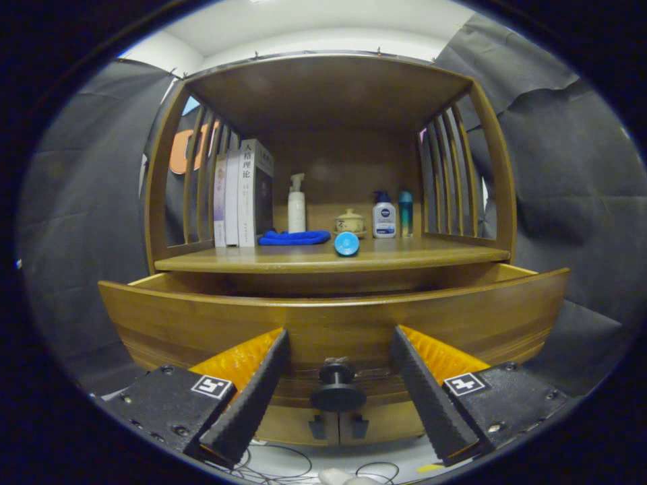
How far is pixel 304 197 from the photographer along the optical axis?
1.818ft

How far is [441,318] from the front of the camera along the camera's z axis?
0.136 metres

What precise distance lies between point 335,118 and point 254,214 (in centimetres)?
36.2

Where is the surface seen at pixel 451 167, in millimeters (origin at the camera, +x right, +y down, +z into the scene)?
(287, -200, 404)

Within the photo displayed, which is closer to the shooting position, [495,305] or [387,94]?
[495,305]

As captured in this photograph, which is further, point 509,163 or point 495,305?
point 509,163

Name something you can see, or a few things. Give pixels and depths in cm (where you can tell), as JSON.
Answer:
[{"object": "countertop", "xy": [443, 254], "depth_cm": 26.2}, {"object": "pulled-out drawer", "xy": [207, 324], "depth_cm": 14.4}, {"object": "drawer knob", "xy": [338, 387]}]

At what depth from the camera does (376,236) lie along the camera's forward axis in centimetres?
56.5

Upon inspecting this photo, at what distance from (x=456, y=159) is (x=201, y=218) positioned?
55.0 centimetres

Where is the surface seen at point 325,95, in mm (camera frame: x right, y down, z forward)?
(-5, -368, 365)

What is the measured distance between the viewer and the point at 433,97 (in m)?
0.321

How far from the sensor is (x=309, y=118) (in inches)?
19.17

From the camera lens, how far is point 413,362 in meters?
0.091

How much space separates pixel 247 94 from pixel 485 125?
0.467 meters

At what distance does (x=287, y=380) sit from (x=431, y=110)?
637 mm

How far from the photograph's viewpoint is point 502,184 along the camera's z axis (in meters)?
0.235

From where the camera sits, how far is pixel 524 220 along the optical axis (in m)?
0.537
